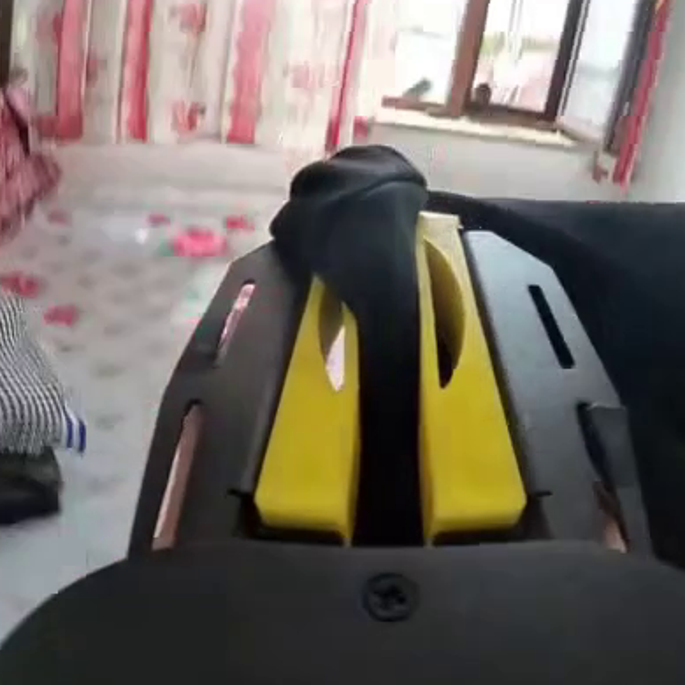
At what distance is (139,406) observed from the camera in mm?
915

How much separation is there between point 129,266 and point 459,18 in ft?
6.027

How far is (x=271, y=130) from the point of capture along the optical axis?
1.744m

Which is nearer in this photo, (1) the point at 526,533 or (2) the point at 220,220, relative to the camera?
(1) the point at 526,533

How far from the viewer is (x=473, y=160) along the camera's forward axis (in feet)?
6.876

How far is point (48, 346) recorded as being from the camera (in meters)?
0.994

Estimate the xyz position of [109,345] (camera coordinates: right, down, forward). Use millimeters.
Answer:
(-513, 24, 1048)

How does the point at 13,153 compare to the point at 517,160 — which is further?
the point at 517,160

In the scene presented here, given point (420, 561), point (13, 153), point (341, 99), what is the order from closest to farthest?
point (420, 561)
point (13, 153)
point (341, 99)

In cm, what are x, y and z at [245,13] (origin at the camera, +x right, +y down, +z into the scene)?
(-37.9, -112.8, 146.5)

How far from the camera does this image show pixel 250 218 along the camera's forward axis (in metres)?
1.756

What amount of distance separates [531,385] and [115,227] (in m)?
1.692

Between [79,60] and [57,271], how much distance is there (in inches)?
29.86

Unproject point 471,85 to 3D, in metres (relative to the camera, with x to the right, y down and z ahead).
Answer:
(0.641, -1.278, 2.186)

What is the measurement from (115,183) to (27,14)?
68.4cm

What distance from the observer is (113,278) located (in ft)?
4.200

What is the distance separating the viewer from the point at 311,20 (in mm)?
1543

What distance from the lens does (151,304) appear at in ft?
3.977

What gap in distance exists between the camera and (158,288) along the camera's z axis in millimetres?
1274

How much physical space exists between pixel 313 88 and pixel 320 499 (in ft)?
6.229

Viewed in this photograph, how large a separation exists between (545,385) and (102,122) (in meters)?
1.853

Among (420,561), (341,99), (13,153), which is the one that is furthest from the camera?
(341,99)

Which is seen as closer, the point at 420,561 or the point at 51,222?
the point at 420,561
